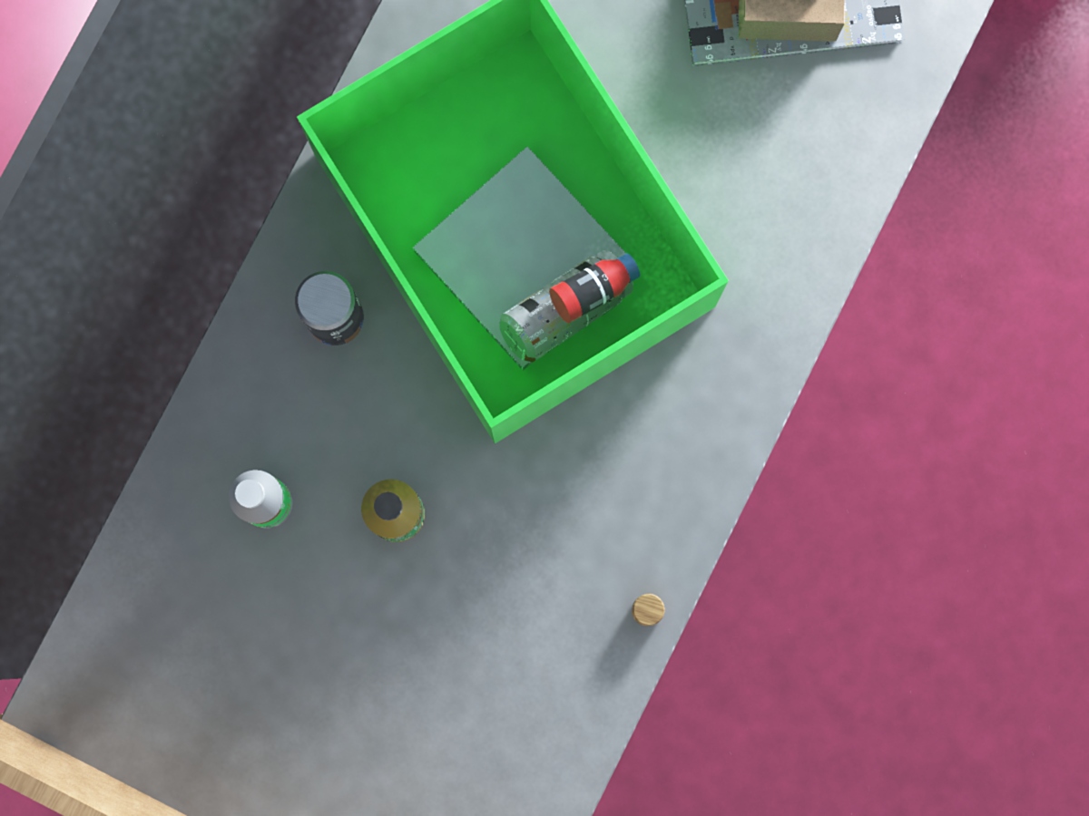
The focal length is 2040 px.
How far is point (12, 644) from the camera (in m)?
2.72
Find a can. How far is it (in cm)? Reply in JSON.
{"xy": [329, 307], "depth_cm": 223.3}
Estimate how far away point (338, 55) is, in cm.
289.0
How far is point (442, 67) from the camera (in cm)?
232.7
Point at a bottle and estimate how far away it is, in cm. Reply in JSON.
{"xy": [593, 286], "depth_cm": 221.5}
